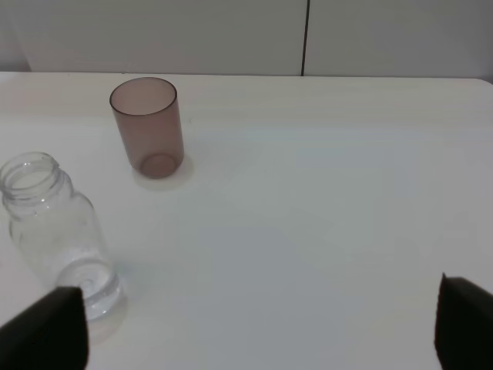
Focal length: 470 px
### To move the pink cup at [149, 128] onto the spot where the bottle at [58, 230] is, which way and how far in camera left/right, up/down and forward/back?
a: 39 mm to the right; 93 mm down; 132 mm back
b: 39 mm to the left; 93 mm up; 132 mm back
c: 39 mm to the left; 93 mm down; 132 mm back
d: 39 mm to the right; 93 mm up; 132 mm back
c: 39 mm to the left; 93 mm down; 132 mm back

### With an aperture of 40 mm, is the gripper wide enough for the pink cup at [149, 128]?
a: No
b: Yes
a: No

